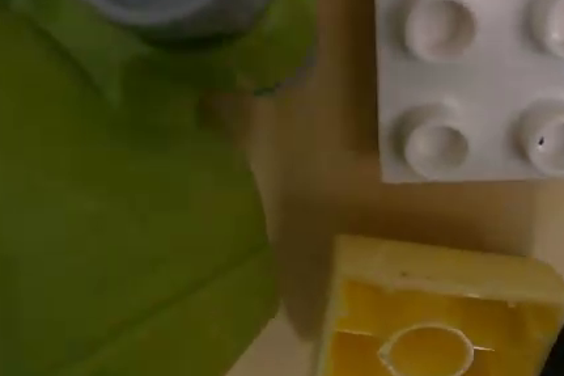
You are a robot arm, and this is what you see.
How distant is the yellow block at x=440, y=334 from the gripper fingertips? Measure in millimetres. Format: JSON
Answer:
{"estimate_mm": 23}
